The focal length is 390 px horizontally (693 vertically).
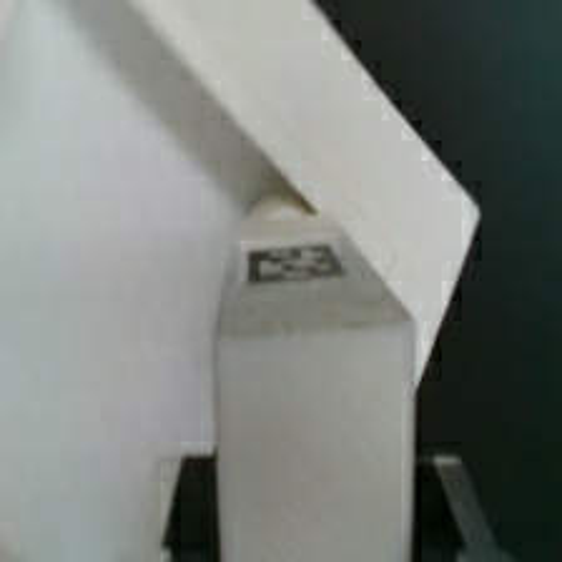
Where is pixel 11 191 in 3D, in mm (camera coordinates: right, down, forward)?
(-95, -17, 137)

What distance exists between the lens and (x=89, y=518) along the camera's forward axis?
0.512ft

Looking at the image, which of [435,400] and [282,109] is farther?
[435,400]

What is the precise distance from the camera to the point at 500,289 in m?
0.163

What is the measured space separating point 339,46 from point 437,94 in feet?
0.174

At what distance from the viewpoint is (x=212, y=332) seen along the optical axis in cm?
15.1

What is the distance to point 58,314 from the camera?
145mm

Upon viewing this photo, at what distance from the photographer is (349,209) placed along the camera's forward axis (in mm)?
125

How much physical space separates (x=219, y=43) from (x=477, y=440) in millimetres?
139

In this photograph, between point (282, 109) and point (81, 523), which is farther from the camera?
point (81, 523)

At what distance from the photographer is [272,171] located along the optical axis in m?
0.146

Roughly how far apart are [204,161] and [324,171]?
0.047m

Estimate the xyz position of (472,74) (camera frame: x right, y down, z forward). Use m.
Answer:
(0.071, -0.043, 0.151)

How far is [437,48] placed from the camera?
0.149 metres

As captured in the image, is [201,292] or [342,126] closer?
[342,126]

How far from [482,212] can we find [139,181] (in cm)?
13.2

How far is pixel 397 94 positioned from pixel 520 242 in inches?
2.47

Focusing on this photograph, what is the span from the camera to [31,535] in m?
0.154

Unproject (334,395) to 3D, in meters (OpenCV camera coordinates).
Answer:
(0.008, 0.010, 0.062)

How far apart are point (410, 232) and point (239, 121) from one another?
0.058m

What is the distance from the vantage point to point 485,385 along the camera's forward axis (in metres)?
0.168
